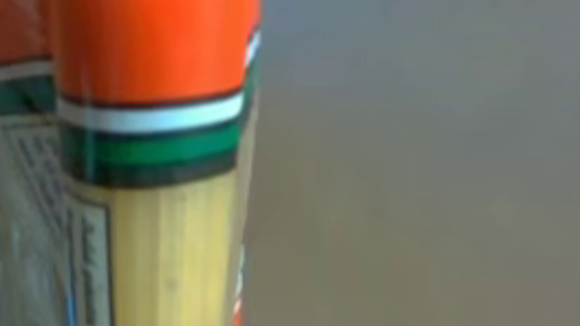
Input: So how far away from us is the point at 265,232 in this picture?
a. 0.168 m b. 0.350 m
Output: b. 0.350 m
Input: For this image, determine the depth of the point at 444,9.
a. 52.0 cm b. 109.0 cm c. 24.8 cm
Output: c. 24.8 cm
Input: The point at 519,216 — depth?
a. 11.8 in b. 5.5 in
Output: a. 11.8 in
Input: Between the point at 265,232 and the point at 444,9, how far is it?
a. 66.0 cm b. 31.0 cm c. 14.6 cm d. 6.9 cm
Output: c. 14.6 cm
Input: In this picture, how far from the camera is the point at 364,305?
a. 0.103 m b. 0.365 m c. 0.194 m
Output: b. 0.365 m
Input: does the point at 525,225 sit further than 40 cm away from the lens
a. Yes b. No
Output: b. No
